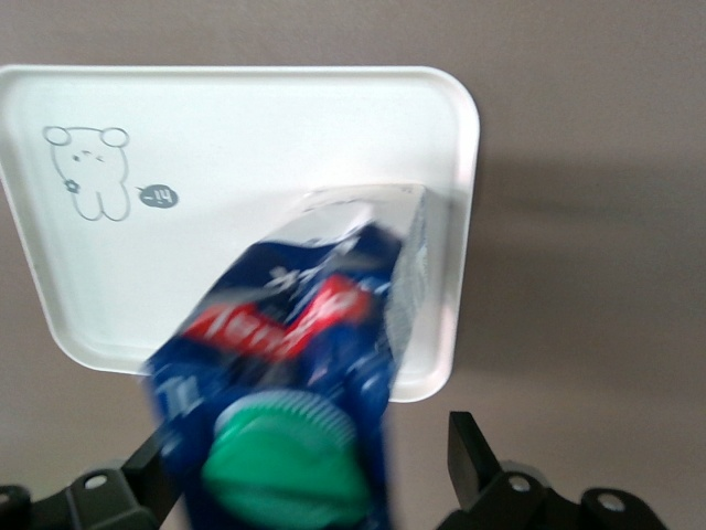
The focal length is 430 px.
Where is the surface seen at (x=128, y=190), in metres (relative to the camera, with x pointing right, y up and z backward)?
(-0.155, 0.052, -0.289)

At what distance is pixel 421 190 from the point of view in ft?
0.82

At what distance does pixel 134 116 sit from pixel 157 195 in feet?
0.17

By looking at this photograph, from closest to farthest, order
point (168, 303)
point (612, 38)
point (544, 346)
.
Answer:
point (612, 38)
point (544, 346)
point (168, 303)

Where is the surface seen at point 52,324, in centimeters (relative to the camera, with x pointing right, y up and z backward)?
(-23.9, -4.5, -33.3)

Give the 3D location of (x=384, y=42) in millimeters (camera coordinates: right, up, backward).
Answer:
(16, 122, -232)

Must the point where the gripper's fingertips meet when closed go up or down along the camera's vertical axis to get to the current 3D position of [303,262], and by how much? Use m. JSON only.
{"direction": "up", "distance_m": 0.061}

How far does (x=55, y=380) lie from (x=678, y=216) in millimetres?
483

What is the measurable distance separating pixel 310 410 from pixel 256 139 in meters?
0.21

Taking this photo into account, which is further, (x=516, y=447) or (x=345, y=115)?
(x=516, y=447)

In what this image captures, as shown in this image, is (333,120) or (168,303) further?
(168,303)

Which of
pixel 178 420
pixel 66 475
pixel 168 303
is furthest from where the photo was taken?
pixel 66 475

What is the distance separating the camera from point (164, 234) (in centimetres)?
29.8

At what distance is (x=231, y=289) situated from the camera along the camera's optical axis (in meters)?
0.12

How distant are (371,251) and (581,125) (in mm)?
170

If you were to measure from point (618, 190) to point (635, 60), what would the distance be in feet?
0.22

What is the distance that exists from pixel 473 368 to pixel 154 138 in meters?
0.27

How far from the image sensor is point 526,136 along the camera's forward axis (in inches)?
9.45

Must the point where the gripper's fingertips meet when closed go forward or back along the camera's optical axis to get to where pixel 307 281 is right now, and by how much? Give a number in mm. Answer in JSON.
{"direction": "back", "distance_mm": 40}

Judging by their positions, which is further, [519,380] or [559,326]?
[519,380]

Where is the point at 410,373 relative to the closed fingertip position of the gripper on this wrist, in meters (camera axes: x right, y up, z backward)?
(0.050, -0.016, -0.140)

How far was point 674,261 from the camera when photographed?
0.836 ft

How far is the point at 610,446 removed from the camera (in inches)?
12.32

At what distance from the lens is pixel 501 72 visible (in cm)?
23.0

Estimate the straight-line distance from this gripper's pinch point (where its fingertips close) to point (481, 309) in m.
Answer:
0.16

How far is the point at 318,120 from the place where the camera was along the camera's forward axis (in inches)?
9.90

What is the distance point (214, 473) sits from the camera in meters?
0.10
